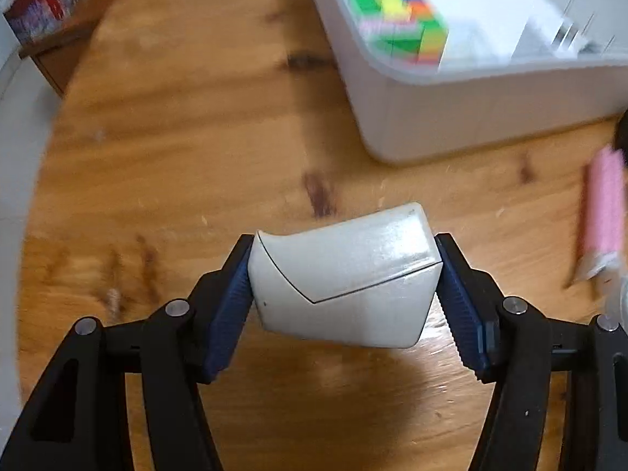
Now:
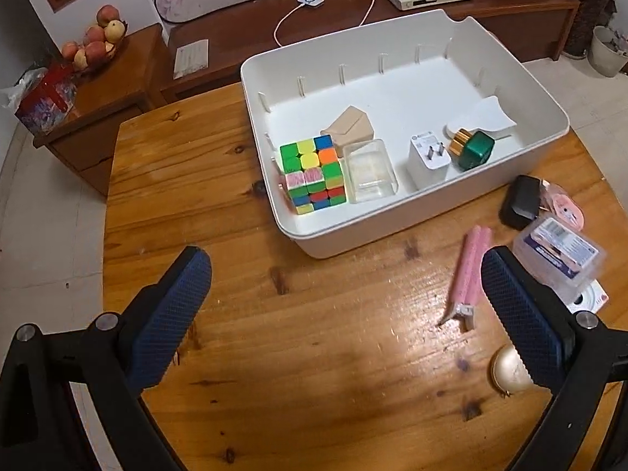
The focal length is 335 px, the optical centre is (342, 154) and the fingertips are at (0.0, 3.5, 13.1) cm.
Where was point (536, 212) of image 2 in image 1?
out of view
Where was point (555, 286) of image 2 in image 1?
out of view
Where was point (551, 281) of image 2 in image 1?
out of view
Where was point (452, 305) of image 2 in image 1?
[586, 256]
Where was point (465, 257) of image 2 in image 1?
[595, 190]
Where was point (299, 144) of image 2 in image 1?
out of view
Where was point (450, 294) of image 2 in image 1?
[579, 242]
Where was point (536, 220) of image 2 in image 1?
out of view
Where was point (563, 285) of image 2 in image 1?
out of view
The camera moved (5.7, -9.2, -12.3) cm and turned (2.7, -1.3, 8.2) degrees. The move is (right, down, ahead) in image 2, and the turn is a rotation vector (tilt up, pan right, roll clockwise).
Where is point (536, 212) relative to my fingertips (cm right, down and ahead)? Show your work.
In image 1: out of view, so can't triangulate
Depth by eye ~ 30.2 cm
Right of the camera ~ 20.0 cm
Down from the camera ~ 6.0 cm
Offset = (right, down, depth) - fingertips = (20.0, 6.0, 30.2) - (0.0, 3.5, 13.1) = (20.0, 2.5, 17.1) cm
Would closing now pinch that exact spot? no
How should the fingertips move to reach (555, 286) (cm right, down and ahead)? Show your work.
In image 1: out of view, so can't triangulate
Depth by eye ~ 24.1 cm
Right of the camera ~ 19.3 cm
Down from the camera ~ 11.9 cm
Offset = (right, down, depth) - fingertips = (19.3, 11.9, 24.1) - (0.0, 3.5, 13.1) = (19.3, 8.4, 11.0) cm
Would closing now pinch that exact spot? no
